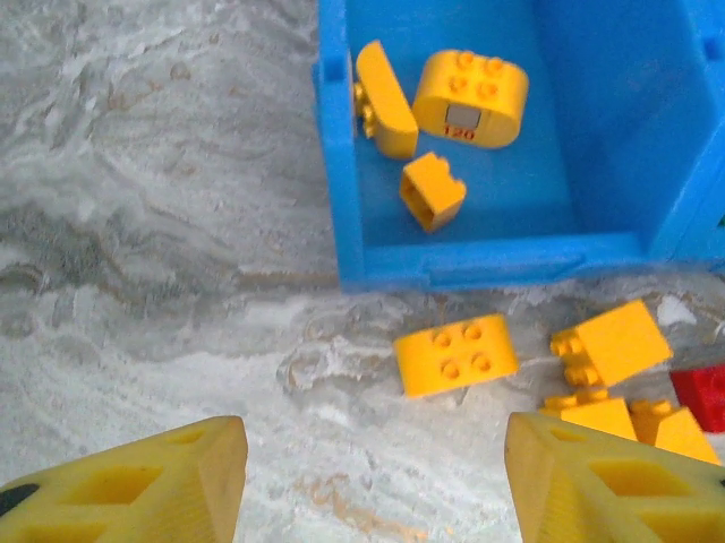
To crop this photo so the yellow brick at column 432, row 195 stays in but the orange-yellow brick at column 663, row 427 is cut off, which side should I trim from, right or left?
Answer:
Right
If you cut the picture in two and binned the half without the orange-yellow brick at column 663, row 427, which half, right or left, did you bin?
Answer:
Left
